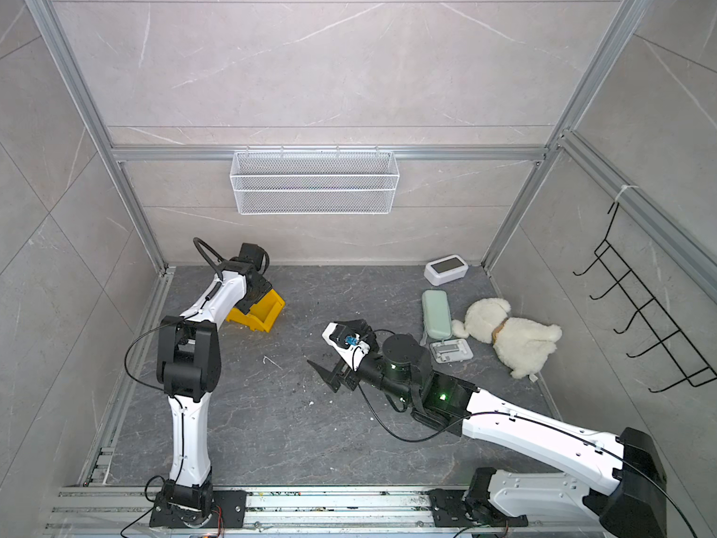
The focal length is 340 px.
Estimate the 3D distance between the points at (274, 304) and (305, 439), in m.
0.408
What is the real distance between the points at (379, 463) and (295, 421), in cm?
22.7
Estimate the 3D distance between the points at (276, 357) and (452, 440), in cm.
50.7
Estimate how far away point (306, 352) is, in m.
1.010
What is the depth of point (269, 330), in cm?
102.8
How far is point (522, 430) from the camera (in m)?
0.471
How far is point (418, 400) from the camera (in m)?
0.542
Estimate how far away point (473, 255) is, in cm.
125.8
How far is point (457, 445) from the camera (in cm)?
84.3
